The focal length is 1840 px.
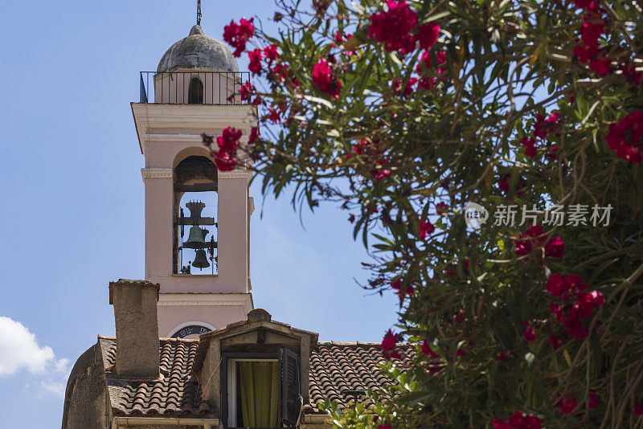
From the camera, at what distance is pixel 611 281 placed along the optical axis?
29.6 ft

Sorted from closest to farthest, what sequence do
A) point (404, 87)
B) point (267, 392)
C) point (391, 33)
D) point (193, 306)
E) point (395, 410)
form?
point (391, 33)
point (404, 87)
point (395, 410)
point (267, 392)
point (193, 306)

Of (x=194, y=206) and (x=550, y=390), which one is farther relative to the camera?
(x=194, y=206)

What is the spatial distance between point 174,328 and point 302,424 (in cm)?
1444

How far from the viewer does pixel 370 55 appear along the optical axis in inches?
368

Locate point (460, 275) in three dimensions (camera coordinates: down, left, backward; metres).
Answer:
(0.29, -0.67, -8.79)

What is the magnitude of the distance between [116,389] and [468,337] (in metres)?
16.2

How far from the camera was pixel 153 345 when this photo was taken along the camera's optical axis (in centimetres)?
2701

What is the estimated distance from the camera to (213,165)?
4190 centimetres

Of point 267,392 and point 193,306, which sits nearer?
point 267,392

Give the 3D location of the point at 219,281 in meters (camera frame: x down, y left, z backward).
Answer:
(1.44, 2.18, -39.32)

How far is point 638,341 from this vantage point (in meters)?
8.90

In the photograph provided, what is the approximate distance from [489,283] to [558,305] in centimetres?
73

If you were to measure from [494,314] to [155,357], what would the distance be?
18202 mm

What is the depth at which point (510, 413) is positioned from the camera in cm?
926

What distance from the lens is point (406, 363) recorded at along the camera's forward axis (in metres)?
11.7

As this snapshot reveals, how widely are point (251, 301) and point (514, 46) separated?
31.5 m

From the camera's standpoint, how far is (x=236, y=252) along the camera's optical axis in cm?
3972

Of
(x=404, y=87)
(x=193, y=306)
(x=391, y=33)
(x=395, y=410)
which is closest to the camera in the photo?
(x=391, y=33)

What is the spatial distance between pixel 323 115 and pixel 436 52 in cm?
62

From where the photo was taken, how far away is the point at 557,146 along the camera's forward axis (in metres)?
10.3

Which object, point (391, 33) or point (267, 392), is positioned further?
point (267, 392)

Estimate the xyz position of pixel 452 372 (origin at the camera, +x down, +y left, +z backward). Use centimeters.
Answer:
(78, -65, -904)
